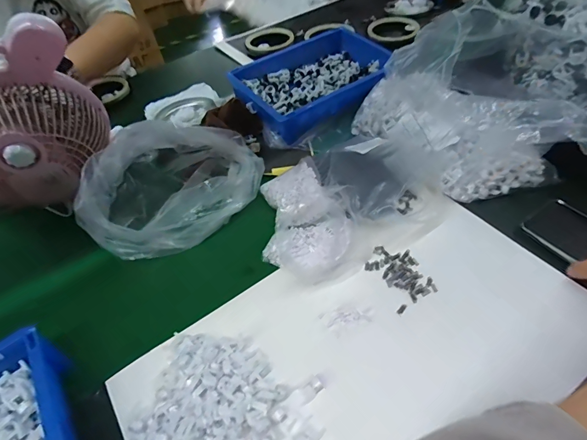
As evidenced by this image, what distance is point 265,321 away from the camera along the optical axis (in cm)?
47.7

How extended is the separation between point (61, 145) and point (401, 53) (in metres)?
0.514

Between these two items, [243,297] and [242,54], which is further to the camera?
[242,54]

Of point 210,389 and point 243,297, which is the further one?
point 243,297

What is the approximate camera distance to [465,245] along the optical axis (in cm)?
50.0

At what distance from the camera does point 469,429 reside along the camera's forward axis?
25.1 cm

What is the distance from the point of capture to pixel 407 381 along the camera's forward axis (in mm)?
456

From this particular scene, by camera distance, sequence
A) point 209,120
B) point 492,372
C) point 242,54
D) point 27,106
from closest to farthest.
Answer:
point 492,372
point 27,106
point 209,120
point 242,54

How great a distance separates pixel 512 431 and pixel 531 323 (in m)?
0.239

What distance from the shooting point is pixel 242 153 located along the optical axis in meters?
0.573

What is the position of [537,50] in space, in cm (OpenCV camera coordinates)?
(36.8, -25.6, 54.6)

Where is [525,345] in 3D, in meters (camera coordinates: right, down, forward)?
(0.272, 0.147, 0.425)

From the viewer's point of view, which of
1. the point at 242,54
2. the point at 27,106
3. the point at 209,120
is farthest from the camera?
the point at 242,54

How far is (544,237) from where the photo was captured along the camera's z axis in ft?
1.525

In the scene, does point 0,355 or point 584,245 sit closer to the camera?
point 0,355

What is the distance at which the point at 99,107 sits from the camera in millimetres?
583

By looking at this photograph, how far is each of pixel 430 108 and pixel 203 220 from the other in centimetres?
36.6

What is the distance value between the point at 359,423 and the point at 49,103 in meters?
0.580

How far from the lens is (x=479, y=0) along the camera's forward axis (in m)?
0.458

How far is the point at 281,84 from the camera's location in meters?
0.767

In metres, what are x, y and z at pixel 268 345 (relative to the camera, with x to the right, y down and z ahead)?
(-0.032, 0.161, 0.471)

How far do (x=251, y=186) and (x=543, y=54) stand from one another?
484 millimetres

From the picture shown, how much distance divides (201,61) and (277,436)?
92.1 cm
